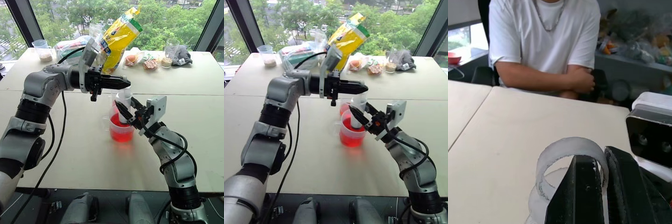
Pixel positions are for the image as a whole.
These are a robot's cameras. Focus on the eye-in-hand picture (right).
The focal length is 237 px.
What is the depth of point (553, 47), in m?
0.87
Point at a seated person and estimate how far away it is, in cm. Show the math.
Location: (545, 43)
Edges: (489, 44), (595, 46)
Size in pixels = sqrt((595 - 489)^2 + (46 - 44)^2) = 106 px
Physical size ≈ 39.0 cm
Distance from the camera = focal length * physical size / size in pixels = 237 * 39.0 / 106 = 87.2 cm
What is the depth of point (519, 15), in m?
0.82
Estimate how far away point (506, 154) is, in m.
0.41
